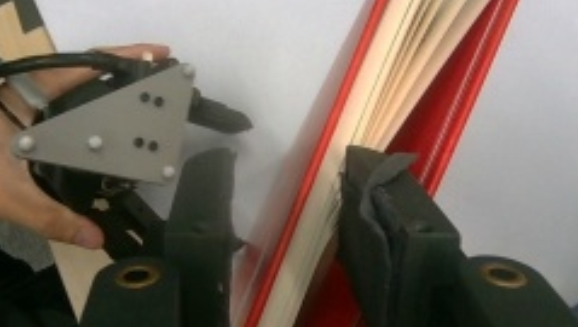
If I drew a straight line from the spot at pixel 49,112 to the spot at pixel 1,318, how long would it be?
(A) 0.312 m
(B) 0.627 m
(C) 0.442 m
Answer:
(A) 0.312 m
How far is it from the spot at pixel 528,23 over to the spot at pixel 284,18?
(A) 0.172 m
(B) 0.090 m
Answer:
(A) 0.172 m
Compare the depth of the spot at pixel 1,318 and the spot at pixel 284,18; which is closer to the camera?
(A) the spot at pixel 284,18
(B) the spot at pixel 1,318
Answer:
(A) the spot at pixel 284,18
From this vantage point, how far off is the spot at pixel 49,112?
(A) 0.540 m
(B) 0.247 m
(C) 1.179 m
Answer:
(B) 0.247 m
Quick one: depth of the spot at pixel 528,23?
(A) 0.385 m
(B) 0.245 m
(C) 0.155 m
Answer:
(A) 0.385 m
